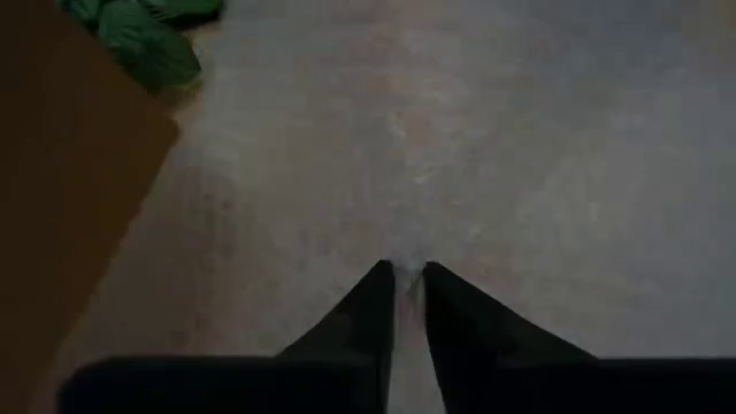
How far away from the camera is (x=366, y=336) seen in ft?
0.20

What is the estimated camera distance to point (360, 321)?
6.7cm

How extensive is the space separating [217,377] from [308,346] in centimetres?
2.7

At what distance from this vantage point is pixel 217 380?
34 mm

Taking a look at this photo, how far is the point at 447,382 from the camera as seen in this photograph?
0.08 meters

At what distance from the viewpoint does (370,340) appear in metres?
0.06

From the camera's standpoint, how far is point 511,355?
0.186 ft

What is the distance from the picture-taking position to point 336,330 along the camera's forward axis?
64 mm

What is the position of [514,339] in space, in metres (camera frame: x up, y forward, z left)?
(-0.021, 0.061, -0.024)

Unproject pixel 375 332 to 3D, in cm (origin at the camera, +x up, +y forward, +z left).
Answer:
(-2.1, 6.4, -0.1)

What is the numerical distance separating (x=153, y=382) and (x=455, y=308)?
5.6 cm

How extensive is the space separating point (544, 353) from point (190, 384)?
4.9cm

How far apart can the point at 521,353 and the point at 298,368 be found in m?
0.04

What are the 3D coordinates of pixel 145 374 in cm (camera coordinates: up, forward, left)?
(-1.5, 3.4, 2.1)

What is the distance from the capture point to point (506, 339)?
0.06 metres

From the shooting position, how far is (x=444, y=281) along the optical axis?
89 millimetres
